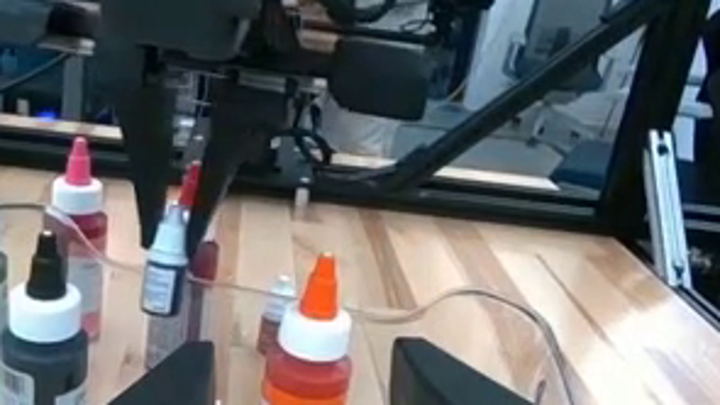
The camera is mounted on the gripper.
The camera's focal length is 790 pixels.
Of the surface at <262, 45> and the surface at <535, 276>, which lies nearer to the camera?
It looks like the surface at <262, 45> is nearer.
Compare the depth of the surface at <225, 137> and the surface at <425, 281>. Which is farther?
The surface at <425, 281>, I'd say.
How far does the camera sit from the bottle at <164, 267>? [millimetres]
Depth: 332 millimeters.
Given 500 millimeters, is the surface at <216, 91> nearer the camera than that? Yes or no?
yes
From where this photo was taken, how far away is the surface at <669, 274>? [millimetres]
751 millimeters from the camera.
